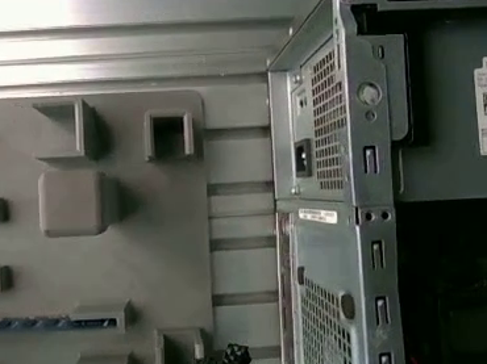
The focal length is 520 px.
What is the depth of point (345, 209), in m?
0.218
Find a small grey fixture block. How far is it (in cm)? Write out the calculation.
Pixel: (78, 197)
Edges: (78, 170), (78, 235)
Size in pixels = 235 - 170 = 65 px
Physical size: about 2.9 cm
Distance from the camera = focal length * physical size / size in pixels = 520 * 2.9 / 65 = 23.2 cm
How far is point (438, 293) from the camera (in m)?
0.358
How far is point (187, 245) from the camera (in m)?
0.370
